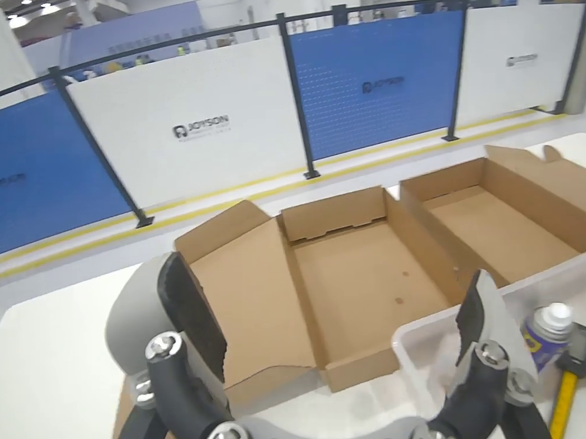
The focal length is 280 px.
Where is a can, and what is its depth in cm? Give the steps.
Pixel: (545, 330)
Endpoints: (540, 307), (560, 353)
Span in the image = sqrt((560 - 540)**2 + (353 - 307)**2) = 50 px
True span ~ 4.8 cm
Depth = focal length * true span / span in the image = 280 * 4.8 / 50 = 26.9 cm
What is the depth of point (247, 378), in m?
0.26
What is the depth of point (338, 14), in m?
2.01
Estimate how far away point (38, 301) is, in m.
0.53
